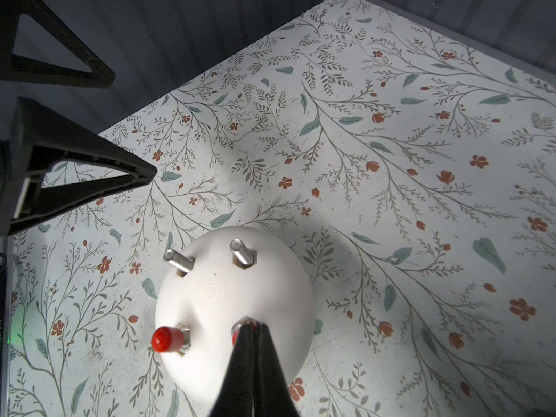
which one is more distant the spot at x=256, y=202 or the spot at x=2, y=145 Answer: The spot at x=256, y=202
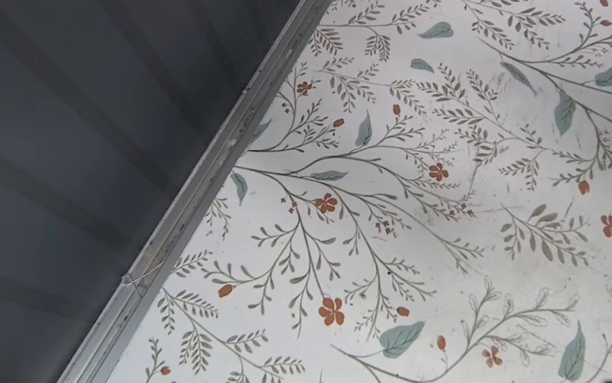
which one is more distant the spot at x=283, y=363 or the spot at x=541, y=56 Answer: The spot at x=541, y=56
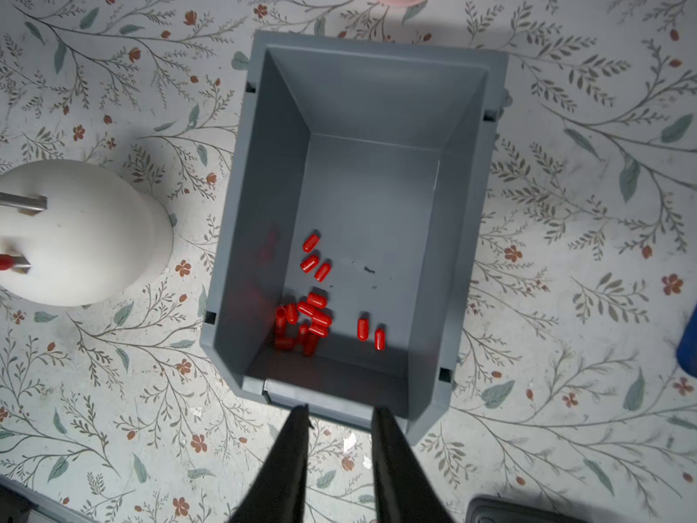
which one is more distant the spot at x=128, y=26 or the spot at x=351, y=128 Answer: The spot at x=128, y=26
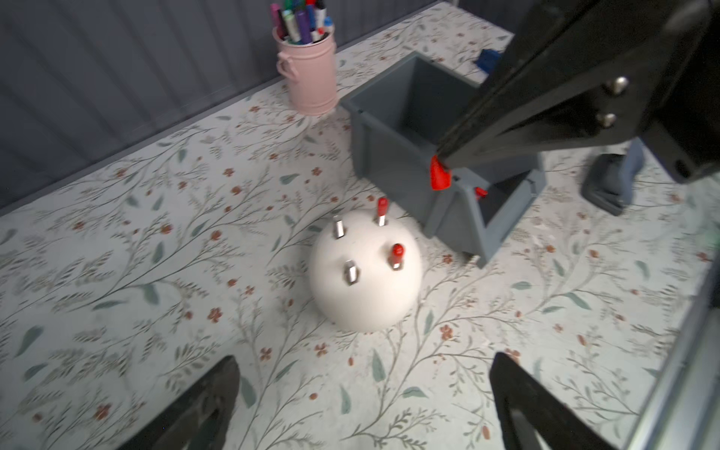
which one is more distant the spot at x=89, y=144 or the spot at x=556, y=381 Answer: The spot at x=89, y=144
